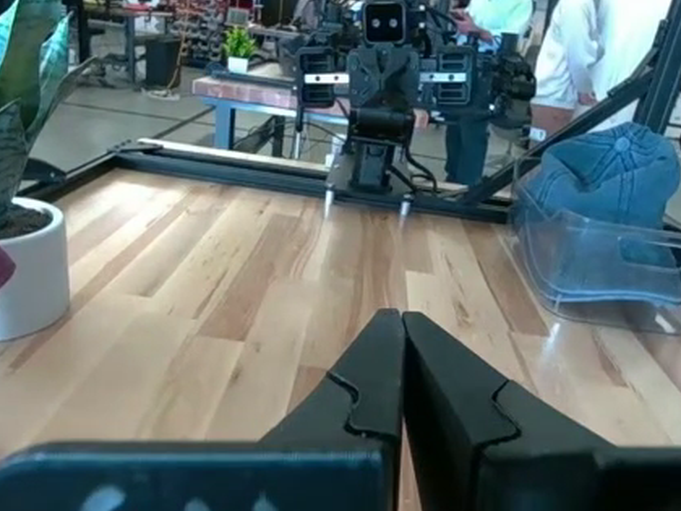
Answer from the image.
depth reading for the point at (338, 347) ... 400 millimetres
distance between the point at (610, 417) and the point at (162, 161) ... 623 millimetres
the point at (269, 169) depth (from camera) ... 768 millimetres
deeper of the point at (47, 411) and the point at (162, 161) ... The point at (162, 161)
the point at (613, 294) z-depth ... 502 millimetres
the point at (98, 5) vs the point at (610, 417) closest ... The point at (610, 417)
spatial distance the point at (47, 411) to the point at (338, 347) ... 191 millimetres
